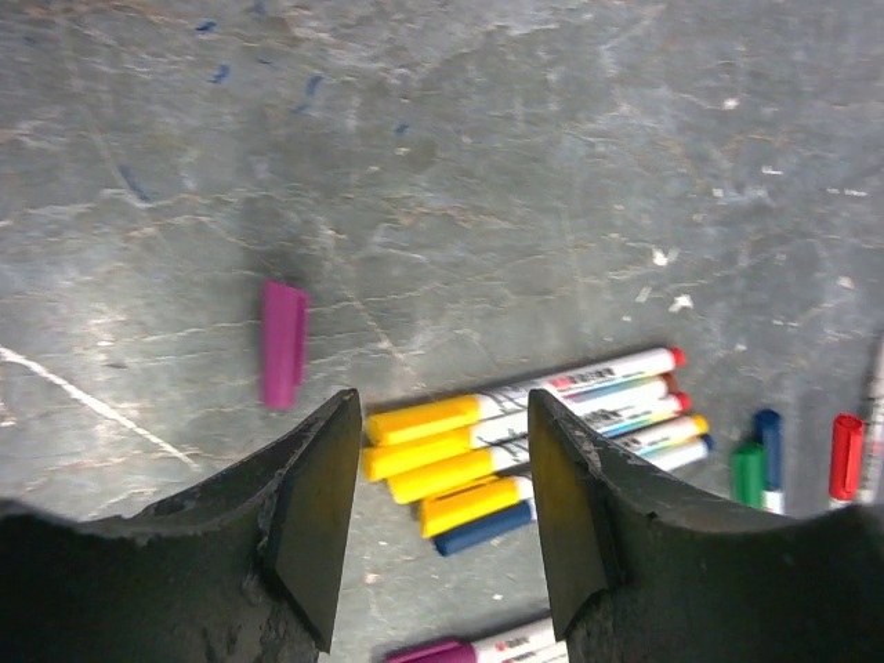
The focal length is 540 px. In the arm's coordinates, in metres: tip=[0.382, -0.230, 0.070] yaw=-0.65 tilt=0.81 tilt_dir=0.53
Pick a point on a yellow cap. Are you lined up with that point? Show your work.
Yellow cap: at (397, 427)
Where the gripper would land if lowered vertically: (389, 364)
Offset right in the picture ~ -0.001 m
Offset up in the picture ~ -0.021 m
Picture right, in the arm's axes = (cos(yaw), sin(yaw)) = (cos(-0.65), sin(-0.65)) = (0.796, -0.605)
Picture up, in the arm's axes = (-sin(yaw), cos(yaw)) = (0.605, 0.796)
Move = offset right * picture right + offset up * picture up = -0.001 * (0.796, -0.605) + (-0.021) * (0.605, 0.796) = (-0.014, -0.016) m
Goal = tip + move = (0.382, -0.230) + (-0.014, -0.016) = (0.368, -0.246) m
Length of the move = sqrt((-0.014)**2 + (-0.016)**2) = 0.021 m
Lined up (within 0.02 m)? 0.021 >= 0.02, so no
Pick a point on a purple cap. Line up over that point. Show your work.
Purple cap: at (286, 304)
Where the gripper would land if lowered vertically: (389, 364)
Offset right in the picture ~ -0.037 m
Offset up in the picture ~ 0.025 m
Picture right, in the arm's axes = (cos(yaw), sin(yaw)) = (cos(-0.65), sin(-0.65)) = (0.796, -0.605)
Picture up, in the arm's axes = (-sin(yaw), cos(yaw)) = (0.605, 0.796)
Move = offset right * picture right + offset up * picture up = -0.037 * (0.796, -0.605) + 0.025 * (0.605, 0.796) = (-0.014, 0.042) m
Goal = tip + move = (0.382, -0.230) + (-0.014, 0.042) = (0.368, -0.188) m
Length of the move = sqrt((-0.014)**2 + 0.042**2) = 0.044 m
Lined up to begin with (within 0.02 m)? 0.044 >= 0.02, so no
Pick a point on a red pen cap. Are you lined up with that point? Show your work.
Red pen cap: at (848, 427)
Where the gripper would land if lowered vertically: (389, 364)
Offset right in the picture ~ 0.238 m
Offset up in the picture ~ -0.050 m
Picture right, in the arm's axes = (cos(yaw), sin(yaw)) = (cos(-0.65), sin(-0.65)) = (0.796, -0.605)
Picture up, in the arm's axes = (-sin(yaw), cos(yaw)) = (0.605, 0.796)
Move = offset right * picture right + offset up * picture up = 0.238 * (0.796, -0.605) + (-0.050) * (0.605, 0.796) = (0.159, -0.184) m
Goal = tip + move = (0.382, -0.230) + (0.159, -0.184) = (0.541, -0.414) m
Length of the move = sqrt(0.159**2 + (-0.184)**2) = 0.243 m
Lined up (within 0.02 m)? 0.243 >= 0.02, so no
